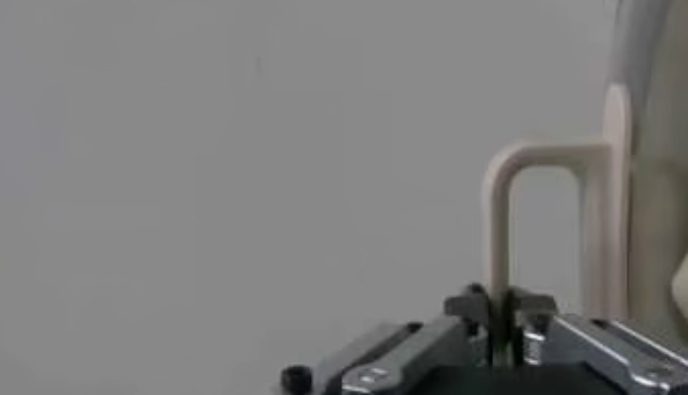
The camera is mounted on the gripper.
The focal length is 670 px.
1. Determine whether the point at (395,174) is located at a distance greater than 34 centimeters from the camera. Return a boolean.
true
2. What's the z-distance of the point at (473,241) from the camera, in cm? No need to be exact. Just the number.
50
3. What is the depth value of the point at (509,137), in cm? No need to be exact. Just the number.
51
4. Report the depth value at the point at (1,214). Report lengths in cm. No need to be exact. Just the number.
56
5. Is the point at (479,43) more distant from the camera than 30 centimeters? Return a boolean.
true
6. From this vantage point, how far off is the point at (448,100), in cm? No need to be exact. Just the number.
51
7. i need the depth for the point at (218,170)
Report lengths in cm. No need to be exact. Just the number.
54
